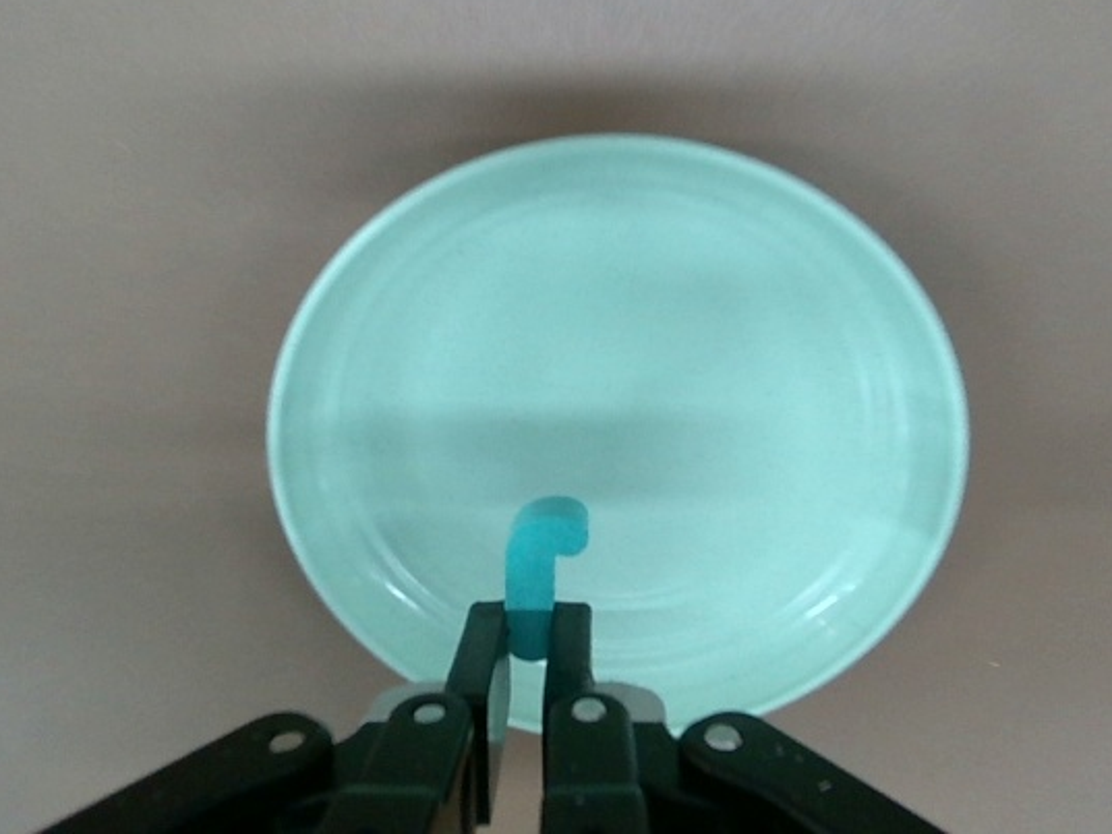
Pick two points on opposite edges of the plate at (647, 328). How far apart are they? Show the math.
Real size ≈ 19.1 cm
Edge pixels: (279, 361), (961, 483)
Size in the image = √((961 - 279)² + (483 - 361)²) = 693 px
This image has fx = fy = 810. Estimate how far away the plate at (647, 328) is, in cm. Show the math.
Distance from the camera = focal length × real size / size in the image = 810 × 19.1 / 693 = 22.3 cm
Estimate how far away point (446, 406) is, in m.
0.241
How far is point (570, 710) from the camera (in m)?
0.117
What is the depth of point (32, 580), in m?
0.280
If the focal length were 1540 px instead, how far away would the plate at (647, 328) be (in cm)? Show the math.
Distance from the camera = focal length × real size / size in the image = 1540 × 19.1 / 693 = 42.4 cm
